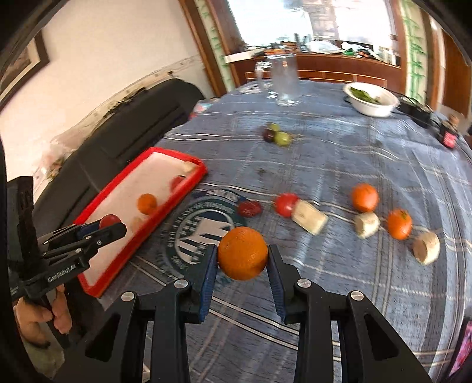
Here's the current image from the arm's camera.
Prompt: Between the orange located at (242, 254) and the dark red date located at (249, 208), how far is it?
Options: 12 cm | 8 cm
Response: 12 cm

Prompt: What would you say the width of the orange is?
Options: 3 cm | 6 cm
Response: 3 cm

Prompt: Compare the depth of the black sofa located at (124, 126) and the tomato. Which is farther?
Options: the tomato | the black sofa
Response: the black sofa

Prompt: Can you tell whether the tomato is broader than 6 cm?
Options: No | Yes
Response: No

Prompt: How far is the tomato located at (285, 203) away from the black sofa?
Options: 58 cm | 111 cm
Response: 111 cm

